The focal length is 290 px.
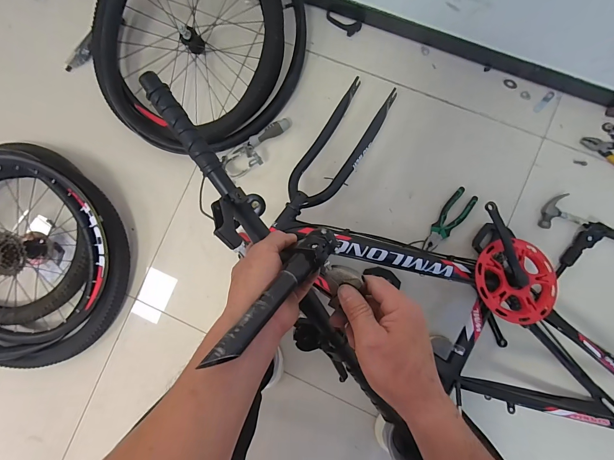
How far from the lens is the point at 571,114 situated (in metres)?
0.709

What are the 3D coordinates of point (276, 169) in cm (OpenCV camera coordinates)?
(-8.1, -15.9, 78.0)

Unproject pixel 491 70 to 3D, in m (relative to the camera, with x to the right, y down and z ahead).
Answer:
(0.455, -0.395, 0.725)

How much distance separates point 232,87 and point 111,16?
30.1cm

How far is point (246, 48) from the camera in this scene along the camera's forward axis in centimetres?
79.5

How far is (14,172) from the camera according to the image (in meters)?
0.728

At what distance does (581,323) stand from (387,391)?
2.894ft

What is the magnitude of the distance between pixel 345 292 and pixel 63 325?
0.847 metres

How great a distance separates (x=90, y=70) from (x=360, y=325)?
0.978m

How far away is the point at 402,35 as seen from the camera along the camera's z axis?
2.503 ft

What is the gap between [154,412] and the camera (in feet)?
0.800

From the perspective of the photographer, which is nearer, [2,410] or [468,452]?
[468,452]

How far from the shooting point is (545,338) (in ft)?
2.259

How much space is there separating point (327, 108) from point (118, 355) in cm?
86.9

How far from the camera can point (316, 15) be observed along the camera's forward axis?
0.779m

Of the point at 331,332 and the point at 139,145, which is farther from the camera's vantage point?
the point at 139,145

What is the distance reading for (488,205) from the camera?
0.586m

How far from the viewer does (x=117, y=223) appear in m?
0.747

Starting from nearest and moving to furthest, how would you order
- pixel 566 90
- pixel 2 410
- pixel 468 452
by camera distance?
1. pixel 468 452
2. pixel 566 90
3. pixel 2 410

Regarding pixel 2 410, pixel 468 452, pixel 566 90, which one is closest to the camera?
pixel 468 452

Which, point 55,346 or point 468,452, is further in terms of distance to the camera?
point 55,346

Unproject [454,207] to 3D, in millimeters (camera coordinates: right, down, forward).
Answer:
(361, -55, 720)

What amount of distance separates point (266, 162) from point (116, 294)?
1.661 ft
